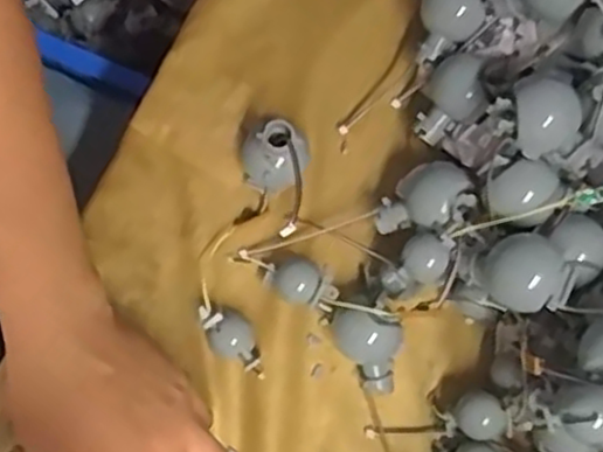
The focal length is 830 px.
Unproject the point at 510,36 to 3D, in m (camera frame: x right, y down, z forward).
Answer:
(0.115, -0.104, 0.473)

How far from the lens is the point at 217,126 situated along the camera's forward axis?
47.8 cm

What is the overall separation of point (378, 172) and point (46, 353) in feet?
0.729

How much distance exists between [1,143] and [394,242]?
20.9 centimetres

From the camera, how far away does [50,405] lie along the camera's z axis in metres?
0.351

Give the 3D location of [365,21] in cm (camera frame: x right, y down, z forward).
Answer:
(3.8, -12.4, 51.5)

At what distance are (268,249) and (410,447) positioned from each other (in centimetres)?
13.3

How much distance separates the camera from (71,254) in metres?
0.365

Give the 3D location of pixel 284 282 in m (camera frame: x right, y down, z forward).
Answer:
(-0.009, 0.030, 0.447)

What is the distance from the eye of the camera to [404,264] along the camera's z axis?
0.436m

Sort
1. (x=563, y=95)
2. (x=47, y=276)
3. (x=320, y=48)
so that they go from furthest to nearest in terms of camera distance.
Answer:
(x=320, y=48)
(x=563, y=95)
(x=47, y=276)

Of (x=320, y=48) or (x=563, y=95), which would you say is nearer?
(x=563, y=95)

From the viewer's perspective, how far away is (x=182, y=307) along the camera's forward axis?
0.451 m

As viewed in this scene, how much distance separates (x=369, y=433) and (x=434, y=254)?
10.5 cm

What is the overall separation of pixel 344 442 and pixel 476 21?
0.794 feet

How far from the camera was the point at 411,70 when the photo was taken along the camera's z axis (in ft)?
1.632

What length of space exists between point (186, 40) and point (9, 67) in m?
0.143

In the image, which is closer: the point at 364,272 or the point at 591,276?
the point at 591,276

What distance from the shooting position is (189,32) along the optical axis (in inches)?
19.26

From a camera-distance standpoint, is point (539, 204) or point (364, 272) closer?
point (539, 204)

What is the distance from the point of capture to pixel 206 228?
0.461m

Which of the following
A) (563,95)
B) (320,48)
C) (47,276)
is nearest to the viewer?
(47,276)

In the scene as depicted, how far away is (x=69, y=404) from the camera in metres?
0.348
